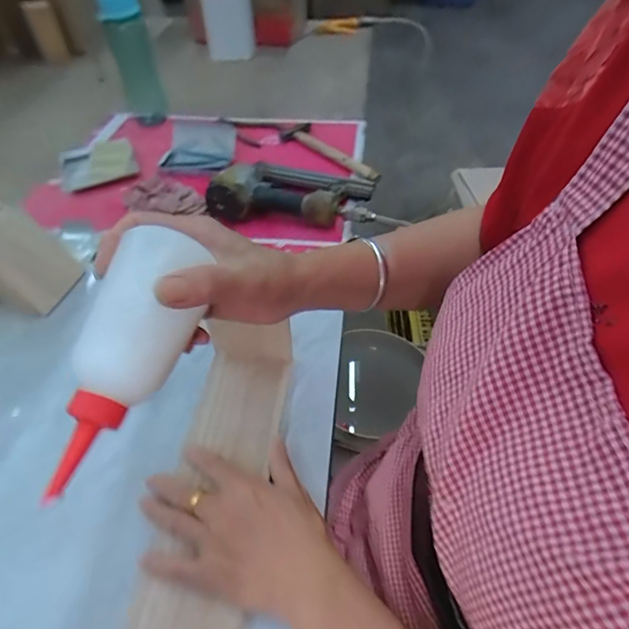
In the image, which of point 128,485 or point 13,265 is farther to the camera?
point 13,265

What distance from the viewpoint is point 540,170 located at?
281 millimetres

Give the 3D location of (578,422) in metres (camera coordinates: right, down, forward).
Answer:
(0.113, 0.046, 0.190)

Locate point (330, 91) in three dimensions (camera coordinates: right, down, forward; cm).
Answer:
(4.2, -57.0, 113.4)

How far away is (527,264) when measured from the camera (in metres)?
0.237

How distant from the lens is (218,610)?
0.330 meters

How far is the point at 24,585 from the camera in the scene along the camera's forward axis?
35.4 centimetres

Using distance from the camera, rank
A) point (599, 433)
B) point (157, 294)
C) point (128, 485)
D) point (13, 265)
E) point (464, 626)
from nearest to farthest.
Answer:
point (599, 433) < point (157, 294) < point (464, 626) < point (128, 485) < point (13, 265)

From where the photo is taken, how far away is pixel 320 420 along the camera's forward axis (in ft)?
1.488

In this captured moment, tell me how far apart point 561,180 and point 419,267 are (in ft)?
0.426

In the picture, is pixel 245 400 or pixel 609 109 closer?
pixel 609 109

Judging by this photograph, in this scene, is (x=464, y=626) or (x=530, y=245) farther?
(x=464, y=626)

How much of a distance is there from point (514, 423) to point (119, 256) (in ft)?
0.765

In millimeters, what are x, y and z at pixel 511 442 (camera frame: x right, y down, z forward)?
(93, 61, 210)

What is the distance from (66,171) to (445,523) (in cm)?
87.6

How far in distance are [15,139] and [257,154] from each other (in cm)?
61.6

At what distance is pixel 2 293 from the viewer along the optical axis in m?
0.543

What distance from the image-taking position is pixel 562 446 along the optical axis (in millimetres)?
191

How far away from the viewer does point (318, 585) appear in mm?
297

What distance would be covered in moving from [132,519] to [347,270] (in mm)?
280

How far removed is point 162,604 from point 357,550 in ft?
0.599

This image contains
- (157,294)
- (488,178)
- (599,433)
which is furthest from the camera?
(488,178)

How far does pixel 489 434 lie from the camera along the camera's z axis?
21.9cm
